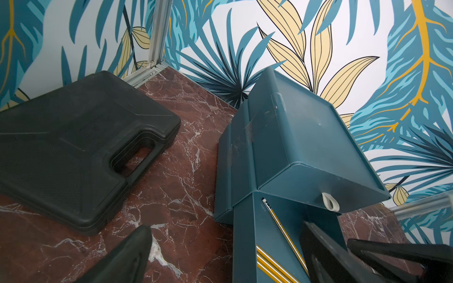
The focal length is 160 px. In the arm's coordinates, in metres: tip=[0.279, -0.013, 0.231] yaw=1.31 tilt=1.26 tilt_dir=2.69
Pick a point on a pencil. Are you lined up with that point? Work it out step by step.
Pencil: pixel (265, 201)
Where the gripper would land if it went straight down: (152, 269)
Error right in the image: about 0.157 m
Error up in the image: about 0.094 m
Image right, in the arm's axes = (cos(yaw), sin(yaw)) = (cos(1.31), sin(1.31)) = (0.258, 0.966)
Image up, in the arm's axes = (-sin(yaw), cos(yaw)) = (-0.966, 0.258)
Move = error right * image right + error up * image up = 0.157 * (0.258, 0.966) + 0.094 * (-0.966, 0.258) = (-0.050, 0.176) m
Target = tip + move = (0.279, -0.013) + (-0.050, 0.176) = (0.229, 0.163) m
Distance to move = sqrt((-0.050)^2 + 0.176^2) = 0.183 m
Lined up (within 0.02 m)? 0.183 >= 0.02, so no
